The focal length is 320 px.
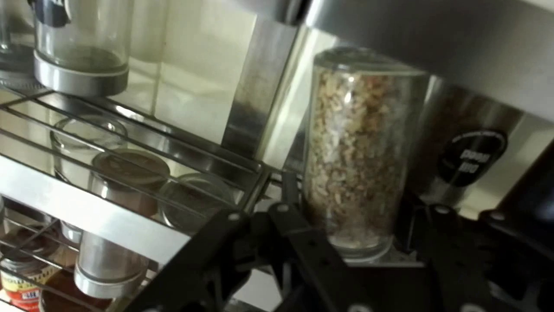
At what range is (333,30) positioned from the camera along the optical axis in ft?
0.31

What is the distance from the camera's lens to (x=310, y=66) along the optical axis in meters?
0.18

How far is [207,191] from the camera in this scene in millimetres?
186

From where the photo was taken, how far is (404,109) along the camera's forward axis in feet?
0.38

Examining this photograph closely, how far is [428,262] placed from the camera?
9.1 cm

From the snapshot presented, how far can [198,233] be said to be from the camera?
0.11m

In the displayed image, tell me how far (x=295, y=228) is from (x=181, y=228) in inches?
2.74

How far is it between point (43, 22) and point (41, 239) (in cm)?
19.7

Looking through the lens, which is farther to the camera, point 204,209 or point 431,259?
point 204,209

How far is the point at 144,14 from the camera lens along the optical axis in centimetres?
19.0

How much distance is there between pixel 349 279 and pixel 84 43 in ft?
0.53

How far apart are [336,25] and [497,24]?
42 mm

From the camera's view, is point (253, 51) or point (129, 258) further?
point (129, 258)

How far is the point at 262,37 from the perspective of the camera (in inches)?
7.09

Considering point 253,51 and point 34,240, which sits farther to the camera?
point 34,240

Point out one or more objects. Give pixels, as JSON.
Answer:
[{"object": "dill weed jar", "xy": [465, 156]}, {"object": "clear glass bottle", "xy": [359, 143]}]

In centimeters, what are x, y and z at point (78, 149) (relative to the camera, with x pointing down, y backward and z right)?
(-0.4, -18.6, -11.8)

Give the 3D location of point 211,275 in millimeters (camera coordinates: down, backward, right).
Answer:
(35, -92, -20)
